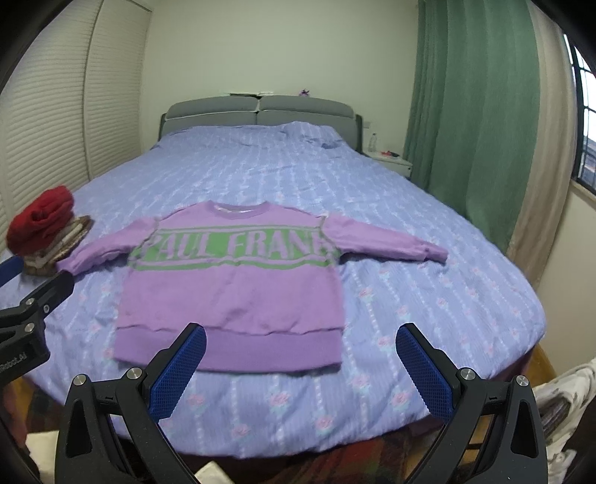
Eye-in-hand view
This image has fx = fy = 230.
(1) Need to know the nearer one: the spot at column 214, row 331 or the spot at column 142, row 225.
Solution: Between the spot at column 214, row 331 and the spot at column 142, row 225, the one closer to the camera is the spot at column 214, row 331.
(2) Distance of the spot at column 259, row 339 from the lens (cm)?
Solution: The range from the camera to the spot at column 259, row 339 is 28.1 centimeters.
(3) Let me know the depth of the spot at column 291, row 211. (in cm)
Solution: From the lens, the spot at column 291, row 211 is about 53.9 centimeters away.
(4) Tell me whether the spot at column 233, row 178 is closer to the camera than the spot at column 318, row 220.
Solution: no
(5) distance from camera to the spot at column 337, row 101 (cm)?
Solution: The z-distance from the camera to the spot at column 337, row 101 is 180.2 centimeters.
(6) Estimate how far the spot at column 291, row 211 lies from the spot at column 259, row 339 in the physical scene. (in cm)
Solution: The distance of the spot at column 259, row 339 from the spot at column 291, row 211 is about 33.6 centimeters.
